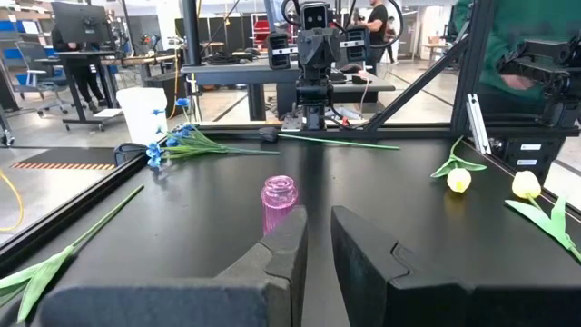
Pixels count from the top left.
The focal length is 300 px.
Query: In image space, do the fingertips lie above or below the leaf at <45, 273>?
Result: Above
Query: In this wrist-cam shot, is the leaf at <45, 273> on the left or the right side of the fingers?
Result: Left
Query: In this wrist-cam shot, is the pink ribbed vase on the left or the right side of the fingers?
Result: Left
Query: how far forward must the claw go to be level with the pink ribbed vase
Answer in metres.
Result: ~0.230 m
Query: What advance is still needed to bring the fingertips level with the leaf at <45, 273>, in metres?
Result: ~0.156 m
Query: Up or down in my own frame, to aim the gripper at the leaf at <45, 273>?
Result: Down
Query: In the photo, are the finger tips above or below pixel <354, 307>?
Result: Above
